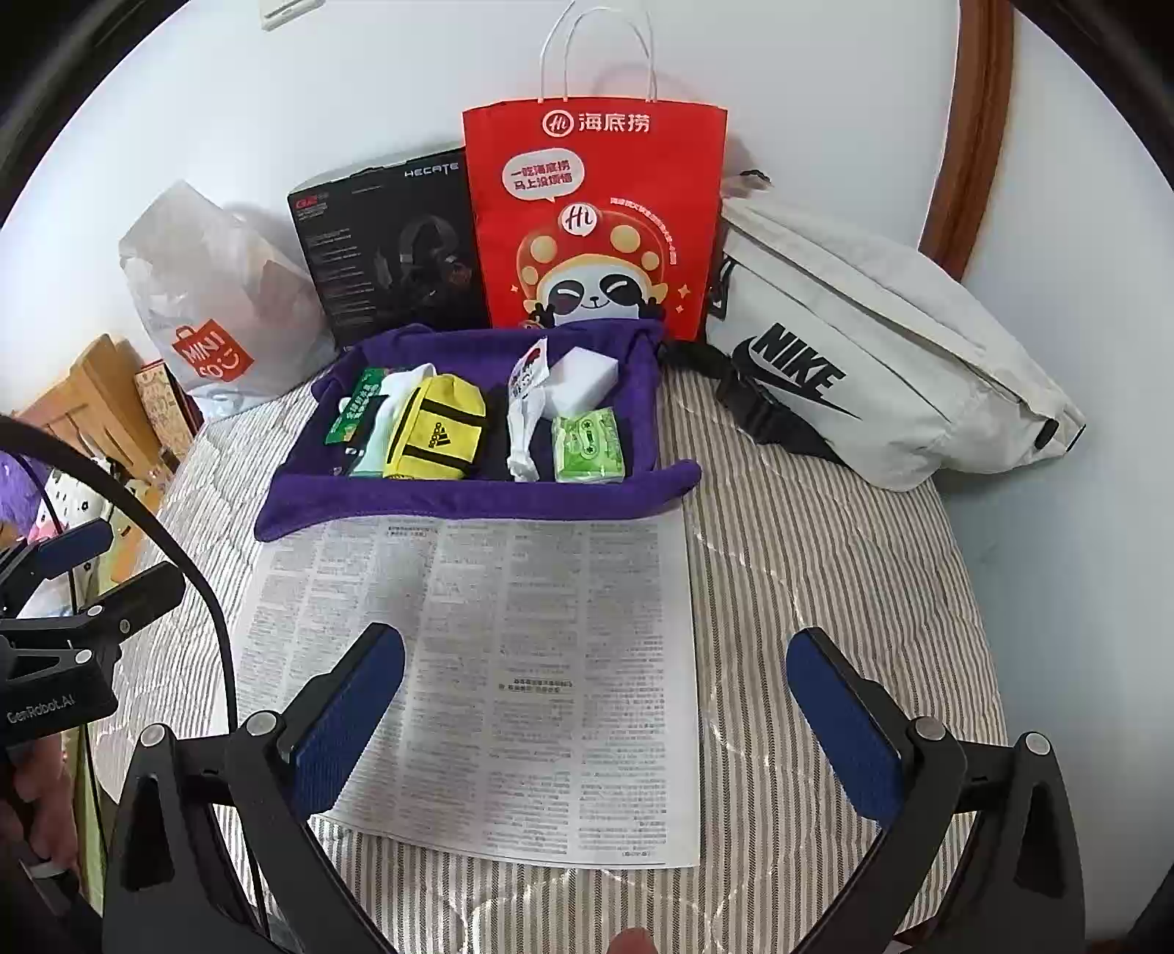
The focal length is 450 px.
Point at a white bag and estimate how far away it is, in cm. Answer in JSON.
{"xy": [850, 326], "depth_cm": 31.3}
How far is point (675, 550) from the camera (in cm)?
33.3
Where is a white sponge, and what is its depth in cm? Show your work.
Pixel: (585, 376)
Edges: (548, 377), (605, 396)
Size in the image = √((605 − 548)² + (396 − 377)²) = 60 px
True size ≈ 5.6 cm
Distance = focal length × true size ÷ size in the image = 450 × 5.6 ÷ 60 = 42.0 cm
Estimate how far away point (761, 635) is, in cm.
29.5
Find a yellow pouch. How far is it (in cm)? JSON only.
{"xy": [442, 422], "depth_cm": 37.4}
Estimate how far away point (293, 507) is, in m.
0.341
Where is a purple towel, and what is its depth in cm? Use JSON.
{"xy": [307, 494], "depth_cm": 33.8}
